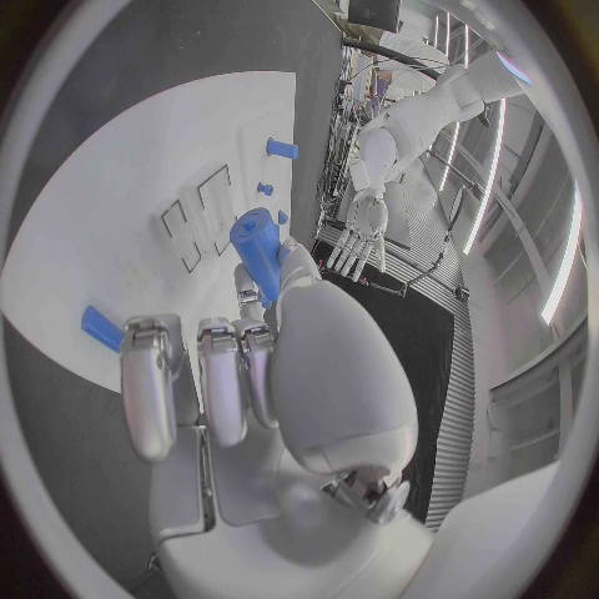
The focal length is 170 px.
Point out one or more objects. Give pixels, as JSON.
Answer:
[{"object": "white plate", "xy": [112, 212]}]

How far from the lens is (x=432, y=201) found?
1985mm

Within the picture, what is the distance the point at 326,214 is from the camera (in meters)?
0.920

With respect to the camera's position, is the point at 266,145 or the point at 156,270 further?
the point at 266,145

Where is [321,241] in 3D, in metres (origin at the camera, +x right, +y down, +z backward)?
(0.196, -0.328, -1.164)

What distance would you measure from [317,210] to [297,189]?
0.402m

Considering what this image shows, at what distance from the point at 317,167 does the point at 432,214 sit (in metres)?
2.516

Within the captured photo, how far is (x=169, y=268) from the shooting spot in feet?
0.418

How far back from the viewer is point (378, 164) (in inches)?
10.33

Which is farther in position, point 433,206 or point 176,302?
point 433,206

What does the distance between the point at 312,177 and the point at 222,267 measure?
437 millimetres

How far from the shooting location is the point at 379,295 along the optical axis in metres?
1.152

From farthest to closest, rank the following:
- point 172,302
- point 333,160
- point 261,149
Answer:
point 333,160
point 261,149
point 172,302

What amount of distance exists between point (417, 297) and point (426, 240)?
99.6 cm

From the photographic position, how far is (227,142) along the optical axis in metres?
0.137

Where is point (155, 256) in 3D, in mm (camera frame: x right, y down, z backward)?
(-114, -28, -110)

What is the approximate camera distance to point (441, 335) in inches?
41.82

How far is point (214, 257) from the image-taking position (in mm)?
186
